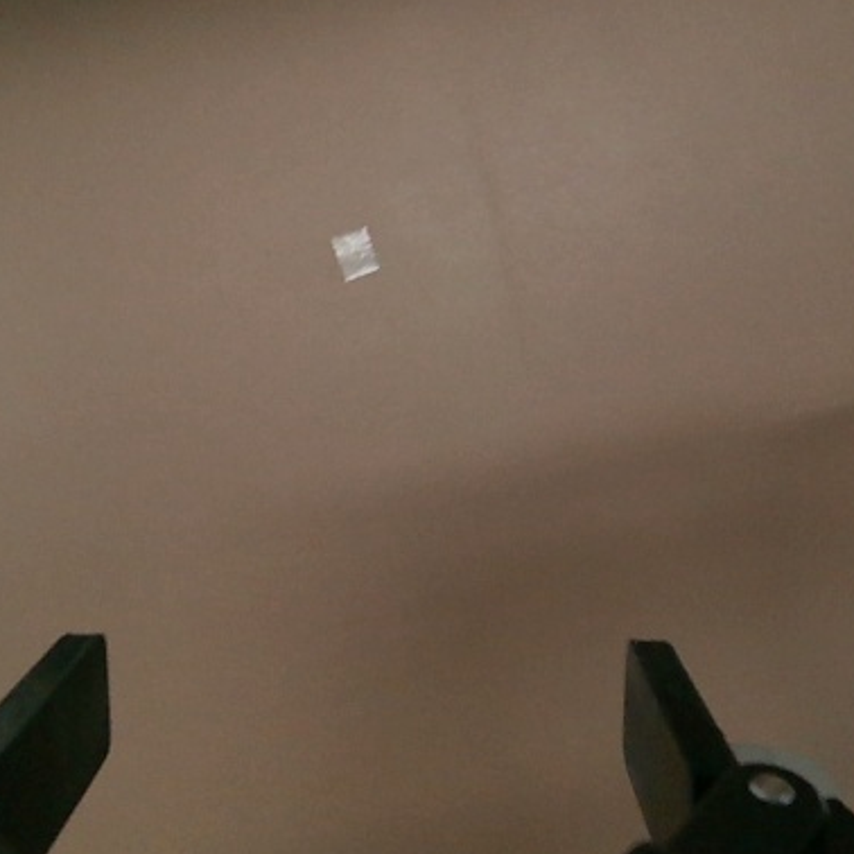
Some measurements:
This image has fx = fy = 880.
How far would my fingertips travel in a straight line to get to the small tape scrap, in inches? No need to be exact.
16

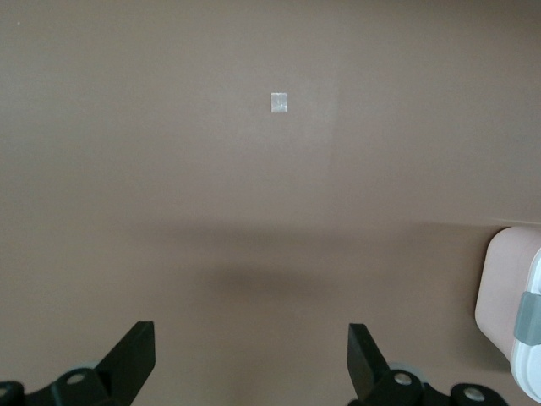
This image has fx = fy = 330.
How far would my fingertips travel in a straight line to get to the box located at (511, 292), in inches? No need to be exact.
17

